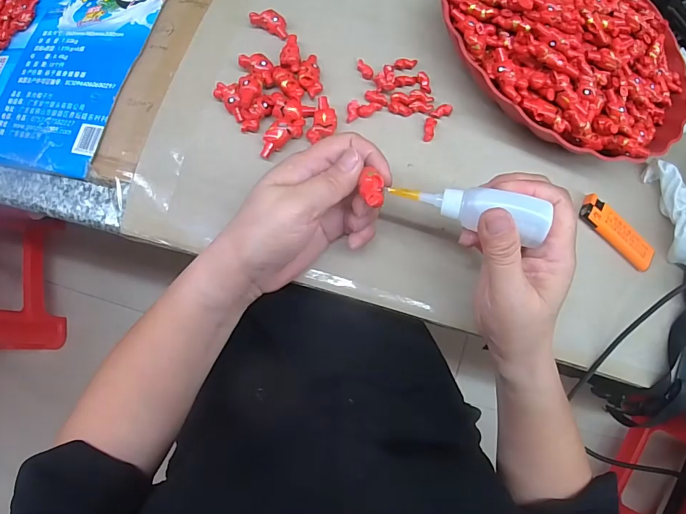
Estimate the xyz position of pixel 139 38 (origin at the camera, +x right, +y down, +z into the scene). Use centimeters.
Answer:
(-17.4, -19.7, 32.5)

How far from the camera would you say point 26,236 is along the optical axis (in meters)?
0.915

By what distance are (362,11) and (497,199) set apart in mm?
219

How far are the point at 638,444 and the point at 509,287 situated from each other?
3.494 feet

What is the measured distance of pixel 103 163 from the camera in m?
0.315

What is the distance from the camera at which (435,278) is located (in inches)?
12.56

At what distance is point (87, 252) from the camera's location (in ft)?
3.408

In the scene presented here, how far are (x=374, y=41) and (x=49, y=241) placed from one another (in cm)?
103.0

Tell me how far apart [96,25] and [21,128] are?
0.376ft

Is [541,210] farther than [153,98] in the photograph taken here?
No

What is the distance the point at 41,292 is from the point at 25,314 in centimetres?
7.0

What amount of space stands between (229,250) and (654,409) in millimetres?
396

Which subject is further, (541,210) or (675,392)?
(675,392)

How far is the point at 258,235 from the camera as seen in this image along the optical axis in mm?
247

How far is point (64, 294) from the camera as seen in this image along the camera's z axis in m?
1.037

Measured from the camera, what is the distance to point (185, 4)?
13.10 inches

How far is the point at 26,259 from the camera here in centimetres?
91.0

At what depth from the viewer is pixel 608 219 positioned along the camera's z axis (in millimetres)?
310

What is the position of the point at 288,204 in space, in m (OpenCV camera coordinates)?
(-0.030, -0.030, 0.247)

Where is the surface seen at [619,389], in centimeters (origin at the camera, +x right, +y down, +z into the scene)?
(27.7, 12.2, 36.8)
